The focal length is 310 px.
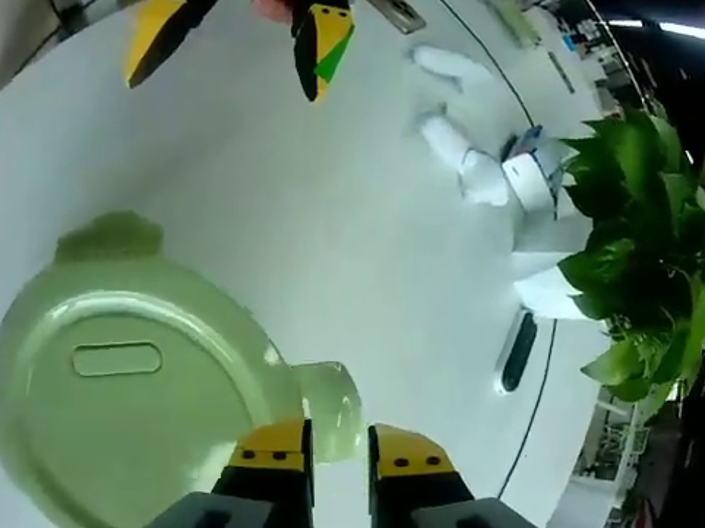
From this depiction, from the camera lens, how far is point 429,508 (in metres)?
0.053

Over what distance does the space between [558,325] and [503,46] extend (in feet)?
2.149

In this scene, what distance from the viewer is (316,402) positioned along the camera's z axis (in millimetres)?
131

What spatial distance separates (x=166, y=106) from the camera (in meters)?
0.178

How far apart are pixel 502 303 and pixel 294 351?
0.894 feet

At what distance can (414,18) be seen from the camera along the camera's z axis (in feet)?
1.098

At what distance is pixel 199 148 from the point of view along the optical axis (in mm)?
192

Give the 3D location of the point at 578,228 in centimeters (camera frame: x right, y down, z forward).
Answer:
(27.2, -4.6, 30.1)

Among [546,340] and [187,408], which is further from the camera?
[546,340]

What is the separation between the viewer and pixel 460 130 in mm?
297

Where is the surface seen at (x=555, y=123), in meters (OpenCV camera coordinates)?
(0.540, -0.384, 0.639)

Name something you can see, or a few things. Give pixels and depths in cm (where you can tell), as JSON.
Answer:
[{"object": "white table", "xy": [367, 239], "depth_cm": 25.9}, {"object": "leafy potted plant", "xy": [638, 269]}]

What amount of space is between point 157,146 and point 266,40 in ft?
0.494

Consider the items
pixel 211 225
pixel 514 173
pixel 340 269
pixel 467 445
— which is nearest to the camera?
pixel 211 225

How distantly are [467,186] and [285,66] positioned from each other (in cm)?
22.6

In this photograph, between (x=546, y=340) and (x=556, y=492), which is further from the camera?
(x=556, y=492)

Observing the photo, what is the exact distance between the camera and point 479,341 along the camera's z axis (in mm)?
324

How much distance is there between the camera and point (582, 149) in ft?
0.761
